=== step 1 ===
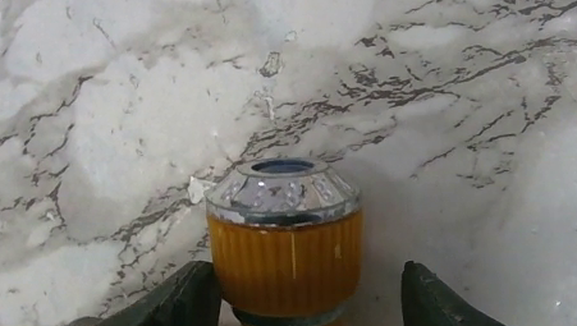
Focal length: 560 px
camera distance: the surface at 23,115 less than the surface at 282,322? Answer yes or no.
no

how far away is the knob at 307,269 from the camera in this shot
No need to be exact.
13 centimeters

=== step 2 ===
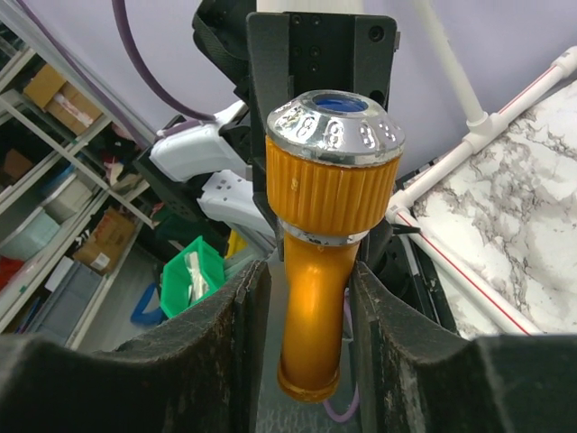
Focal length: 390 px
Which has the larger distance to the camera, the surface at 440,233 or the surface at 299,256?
the surface at 440,233

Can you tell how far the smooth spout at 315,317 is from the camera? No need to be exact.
11 centimeters

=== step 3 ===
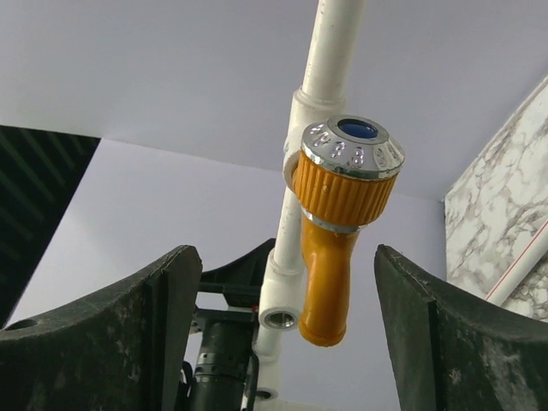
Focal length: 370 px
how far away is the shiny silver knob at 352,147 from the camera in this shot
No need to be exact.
13 centimeters

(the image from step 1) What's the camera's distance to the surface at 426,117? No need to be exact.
15 centimeters

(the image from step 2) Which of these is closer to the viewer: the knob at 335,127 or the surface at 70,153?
the knob at 335,127

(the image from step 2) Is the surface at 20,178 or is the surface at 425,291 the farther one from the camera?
the surface at 20,178

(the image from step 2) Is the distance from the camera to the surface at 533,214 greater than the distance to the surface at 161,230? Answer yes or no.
no

